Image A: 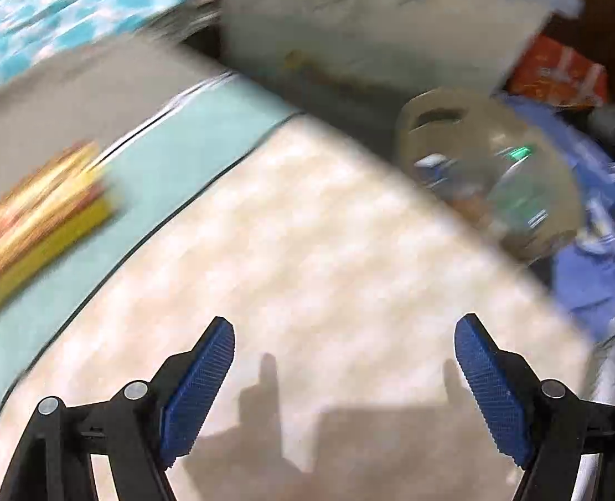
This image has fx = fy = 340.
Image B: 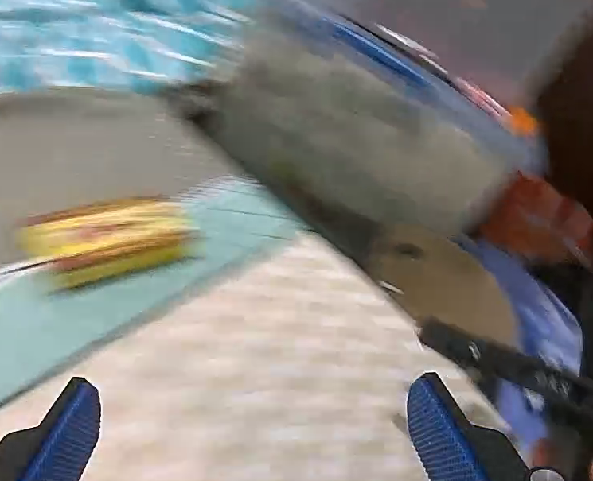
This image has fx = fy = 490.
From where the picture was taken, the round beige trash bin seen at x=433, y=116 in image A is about 35.1 centimetres away.
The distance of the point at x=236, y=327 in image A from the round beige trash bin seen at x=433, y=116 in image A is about 32.2 centimetres.
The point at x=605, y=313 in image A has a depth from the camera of 47.0 centimetres.
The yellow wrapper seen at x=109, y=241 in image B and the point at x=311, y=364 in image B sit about 18.1 centimetres from each other.
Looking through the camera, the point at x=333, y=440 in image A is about 14.0 centimetres away.
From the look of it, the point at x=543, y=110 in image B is 129.7 centimetres from the camera.
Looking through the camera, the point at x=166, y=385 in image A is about 7.7 centimetres away.
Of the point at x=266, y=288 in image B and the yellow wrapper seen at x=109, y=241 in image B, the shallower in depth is the yellow wrapper seen at x=109, y=241 in image B.
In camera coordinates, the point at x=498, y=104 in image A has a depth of 33.5 centimetres.
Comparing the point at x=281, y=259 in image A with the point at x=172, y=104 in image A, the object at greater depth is the point at x=172, y=104 in image A.
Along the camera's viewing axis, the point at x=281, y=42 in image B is 63.1 centimetres out.
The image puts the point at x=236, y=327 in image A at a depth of 16.2 centimetres.
